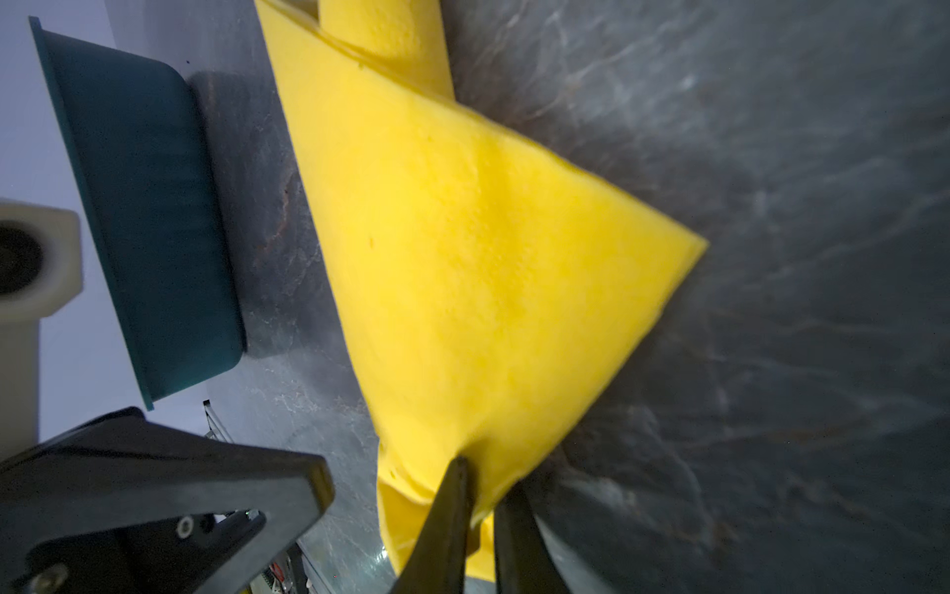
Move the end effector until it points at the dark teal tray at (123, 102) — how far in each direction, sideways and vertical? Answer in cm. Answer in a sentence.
I'd say 20.9 cm to the left and 8.9 cm up.
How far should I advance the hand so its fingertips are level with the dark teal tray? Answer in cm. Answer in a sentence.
That'd be 16.3 cm.
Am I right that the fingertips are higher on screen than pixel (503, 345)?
No.
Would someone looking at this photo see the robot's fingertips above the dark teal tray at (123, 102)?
No.
